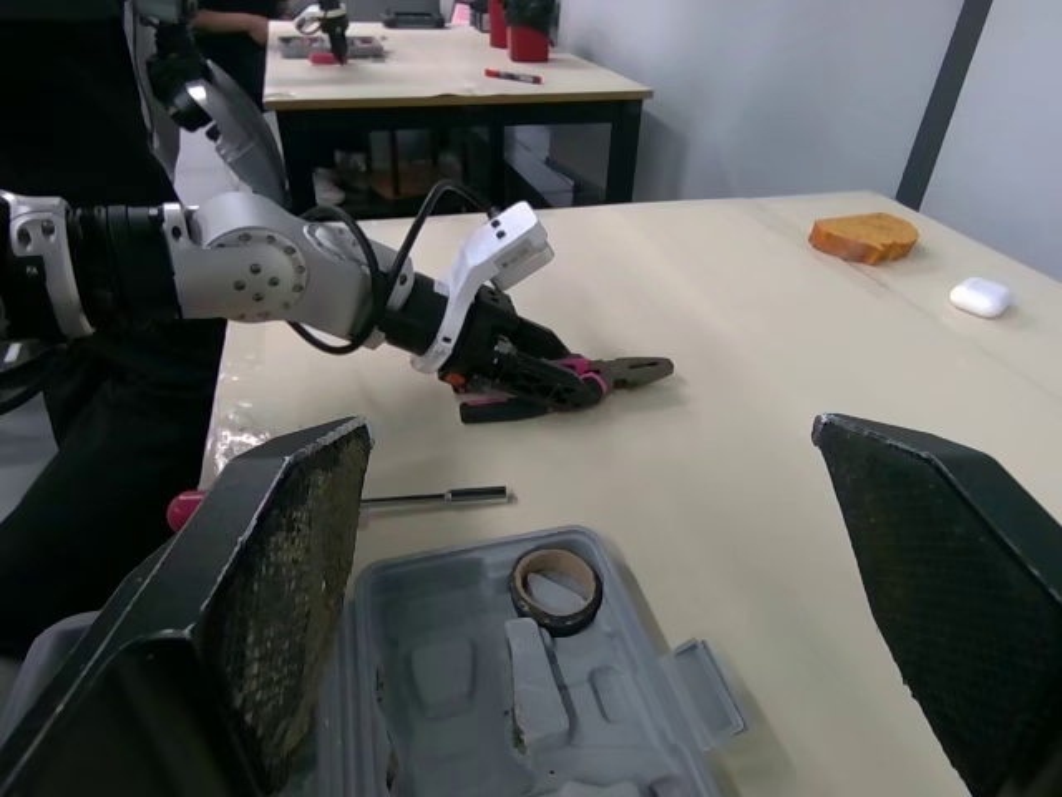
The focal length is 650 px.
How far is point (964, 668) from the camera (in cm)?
6.8
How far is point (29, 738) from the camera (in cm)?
4.9
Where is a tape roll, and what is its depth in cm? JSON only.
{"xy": [548, 560], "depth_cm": 31.3}
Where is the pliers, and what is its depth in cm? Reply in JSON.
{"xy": [628, 372], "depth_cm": 43.7}
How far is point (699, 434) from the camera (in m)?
0.420
